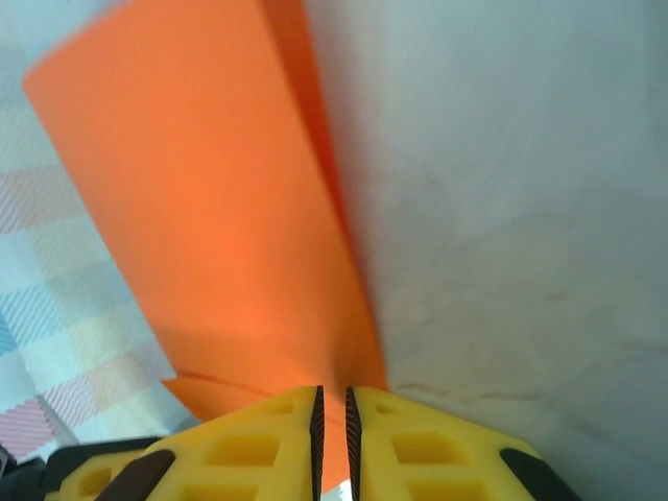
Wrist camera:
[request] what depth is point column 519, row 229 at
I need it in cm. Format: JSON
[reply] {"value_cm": 5.6}
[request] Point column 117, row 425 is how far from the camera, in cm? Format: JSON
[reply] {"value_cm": 29.6}
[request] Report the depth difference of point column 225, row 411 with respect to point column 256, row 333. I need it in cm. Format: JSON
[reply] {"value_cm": 3.7}
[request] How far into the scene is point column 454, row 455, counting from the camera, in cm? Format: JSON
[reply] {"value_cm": 6.7}
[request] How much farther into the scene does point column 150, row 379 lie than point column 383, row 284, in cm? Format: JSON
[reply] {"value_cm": 12.2}
